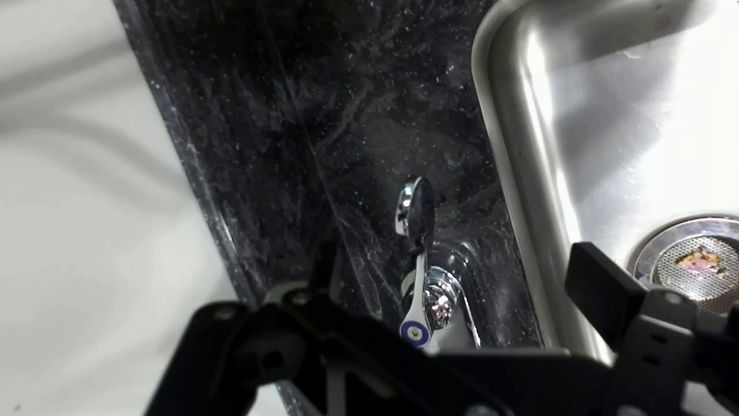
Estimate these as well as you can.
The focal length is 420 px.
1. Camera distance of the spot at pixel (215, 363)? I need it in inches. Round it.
Roughly 4 inches.
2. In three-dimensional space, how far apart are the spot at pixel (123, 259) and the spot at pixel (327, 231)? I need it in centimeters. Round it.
roughly 14 centimeters
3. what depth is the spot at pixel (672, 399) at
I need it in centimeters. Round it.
7 centimeters or so.
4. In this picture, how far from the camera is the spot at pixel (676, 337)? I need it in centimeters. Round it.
Close to 9 centimeters.
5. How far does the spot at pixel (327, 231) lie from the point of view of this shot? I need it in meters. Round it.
Its depth is about 0.30 meters.
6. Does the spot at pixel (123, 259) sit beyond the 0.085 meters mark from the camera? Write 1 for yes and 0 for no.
1
